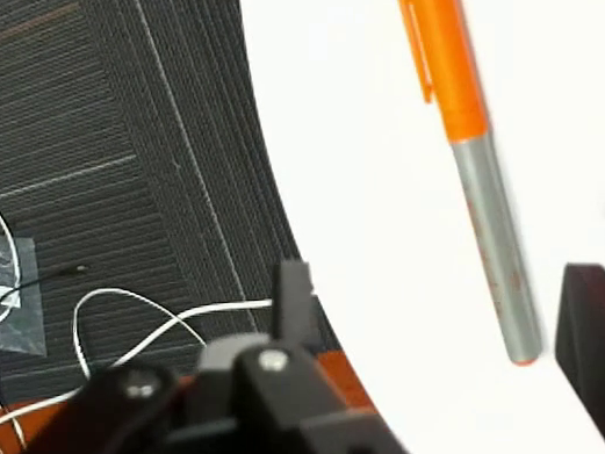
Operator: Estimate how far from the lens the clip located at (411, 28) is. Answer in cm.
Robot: Approx. 25.7 cm
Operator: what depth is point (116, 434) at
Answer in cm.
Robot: Approx. 10.6 cm
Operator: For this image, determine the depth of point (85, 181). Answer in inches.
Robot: Approx. 46.6 in
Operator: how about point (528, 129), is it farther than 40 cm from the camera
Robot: No
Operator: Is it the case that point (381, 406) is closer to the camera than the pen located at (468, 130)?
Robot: No
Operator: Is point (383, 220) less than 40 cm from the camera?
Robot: Yes
